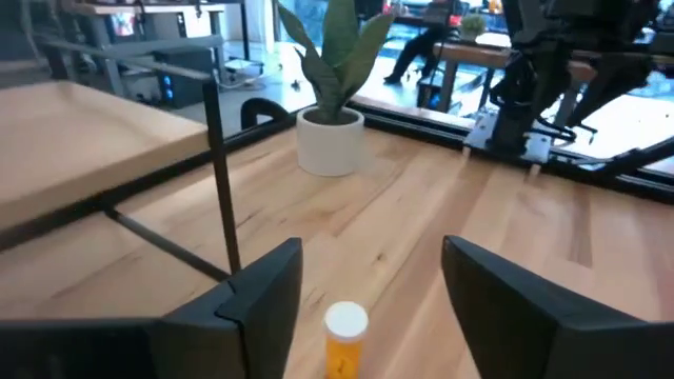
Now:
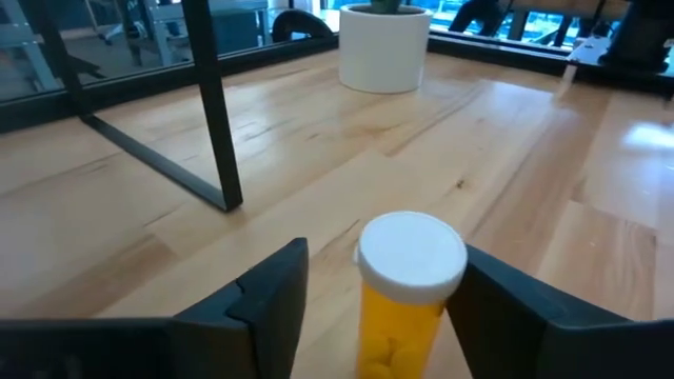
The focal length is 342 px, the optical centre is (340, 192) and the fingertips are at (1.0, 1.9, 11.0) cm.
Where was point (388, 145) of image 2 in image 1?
[334, 227]
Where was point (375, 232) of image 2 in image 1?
[332, 313]
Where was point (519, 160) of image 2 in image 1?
[420, 234]
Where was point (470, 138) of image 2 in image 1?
[390, 216]
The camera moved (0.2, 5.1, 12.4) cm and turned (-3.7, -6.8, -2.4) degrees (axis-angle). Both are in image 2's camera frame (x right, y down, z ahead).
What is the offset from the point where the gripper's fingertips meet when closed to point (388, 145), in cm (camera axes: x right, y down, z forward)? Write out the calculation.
In image 1: (334, 227)
Lens distortion: small
Without the rotation = (334, 227) rotated by (3.7, 6.8, 2.4) degrees = (374, 205)
Disparity in y = 205 - 145 = 60 px
Pixels from centre = 205 - 192 = 13 px
Depth = (focal length × move down - pixels from centre × move ahead) / disparity = (342 × 5.1 - 13 × 12.4) / 60 = (1744.2 - 161.2) / 60 = 1583 / 60 = 26.4 cm
Right of the camera = (x - centre x) × depth / focal length = (388 - 340) × 26.4 / 342 = 3.7 cm
Down from the camera = (y - centre y) × depth / focal length = (145 - 192) × 26.4 / 342 = -3.6 cm
Offset = (right, down, depth) - fingertips = (3.7, -3.6, 26.4) - (1.0, 1.9, 11.0) = (2.7, -5.5, 15.4) cm
Between the fingers? no
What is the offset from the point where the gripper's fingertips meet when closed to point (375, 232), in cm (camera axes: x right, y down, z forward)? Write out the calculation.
In image 1: (332, 313)
Lens distortion: small
Without the rotation = (332, 313) rotated by (3.7, 6.8, 2.4) degrees = (368, 289)
Disparity in y = 289 - 232 = 57 px
Pixels from centre = 289 - 192 = 97 px
Depth = (focal length × move down - pixels from centre × move ahead) / disparity = (342 × 5.1 - 97 × 12.4) / 57 = (1744.2 - 1202.8) / 57 = 541.4 / 57 = 9.5 cm
Right of the camera = (x - centre x) × depth / focal length = (375 - 340) × 9.5 / 342 = 1.0 cm
Down from the camera = (y - centre y) × depth / focal length = (232 - 192) × 9.5 / 342 = 1.1 cm
Offset = (right, down, depth) - fingertips = (1.0, 1.1, 9.5) - (1.0, 1.9, 11.0) = (0.0, -0.8, -1.5) cm
Between the fingers? maybe
